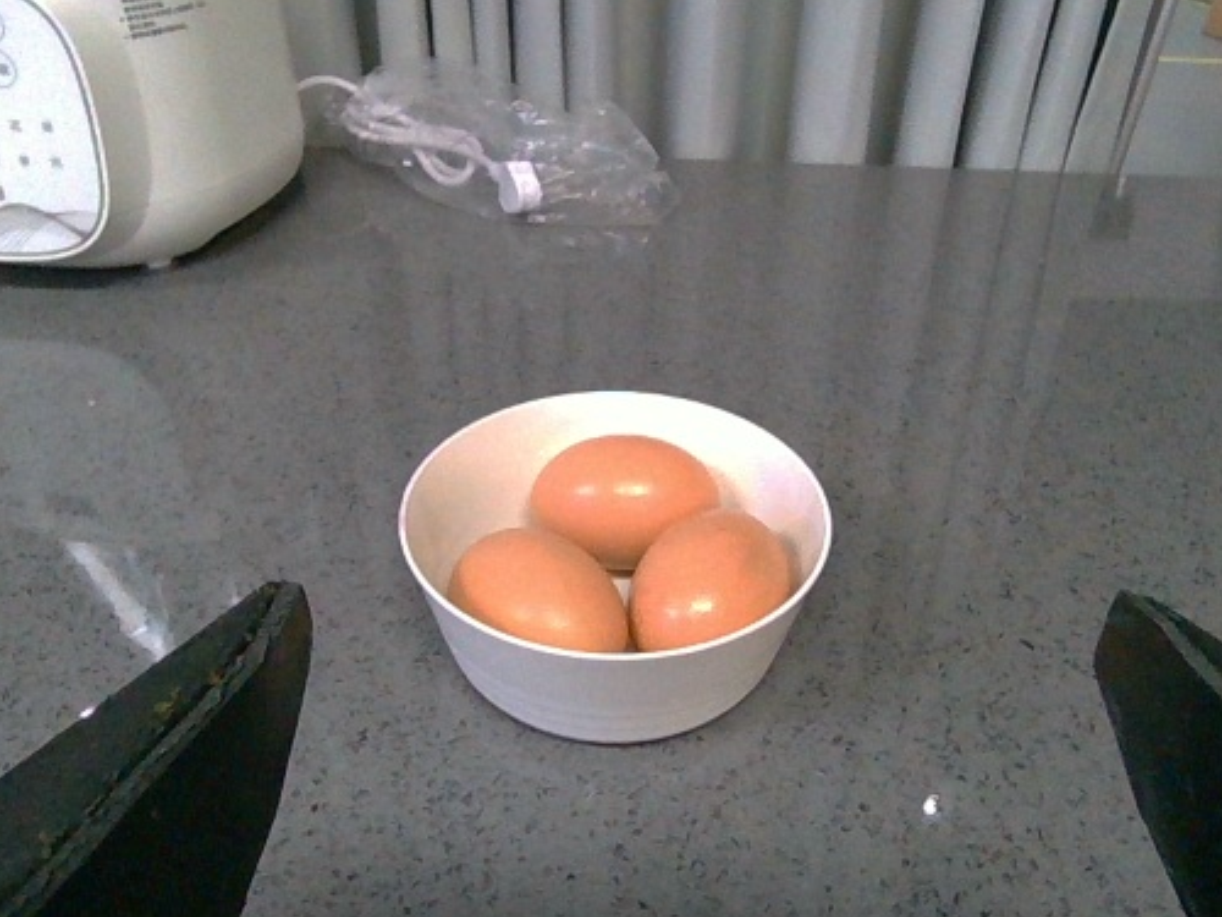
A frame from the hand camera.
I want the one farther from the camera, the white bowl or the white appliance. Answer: My answer is the white appliance.
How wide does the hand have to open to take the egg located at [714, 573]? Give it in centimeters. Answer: Around 4.6cm across.
